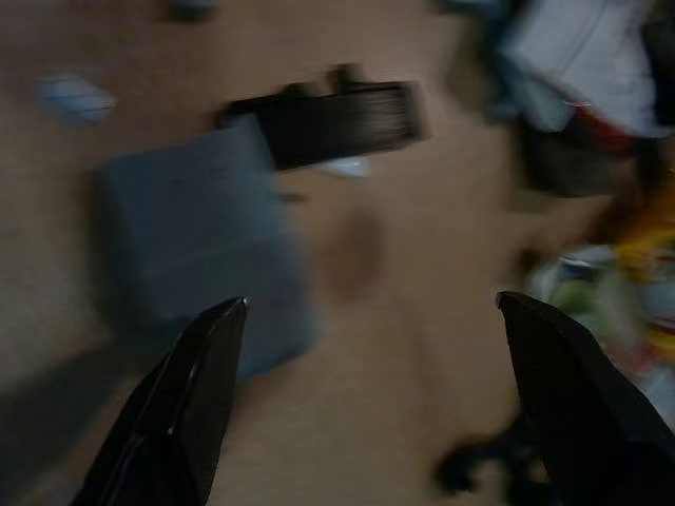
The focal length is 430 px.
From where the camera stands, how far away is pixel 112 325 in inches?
4.90

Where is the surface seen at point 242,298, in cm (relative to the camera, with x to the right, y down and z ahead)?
(-2.4, 1.3, 10.7)

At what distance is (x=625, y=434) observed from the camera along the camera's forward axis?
6.3 cm

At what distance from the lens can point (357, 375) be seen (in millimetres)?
181

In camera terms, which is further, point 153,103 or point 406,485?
point 406,485

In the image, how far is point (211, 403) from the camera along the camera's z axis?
0.081 metres

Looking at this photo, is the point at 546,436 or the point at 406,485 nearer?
the point at 546,436

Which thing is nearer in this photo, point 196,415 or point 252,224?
point 196,415

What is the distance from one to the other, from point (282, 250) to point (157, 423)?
7.6 centimetres

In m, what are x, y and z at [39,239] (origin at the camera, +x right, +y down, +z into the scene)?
(-0.083, -0.002, 0.119)

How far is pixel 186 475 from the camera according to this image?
6.9 cm

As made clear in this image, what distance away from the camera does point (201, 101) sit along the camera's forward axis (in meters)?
0.152

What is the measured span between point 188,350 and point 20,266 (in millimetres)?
70

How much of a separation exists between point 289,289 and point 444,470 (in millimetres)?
137

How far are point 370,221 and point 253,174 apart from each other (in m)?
0.070

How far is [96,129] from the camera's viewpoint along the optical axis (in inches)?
5.18

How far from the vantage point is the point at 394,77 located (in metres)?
0.206
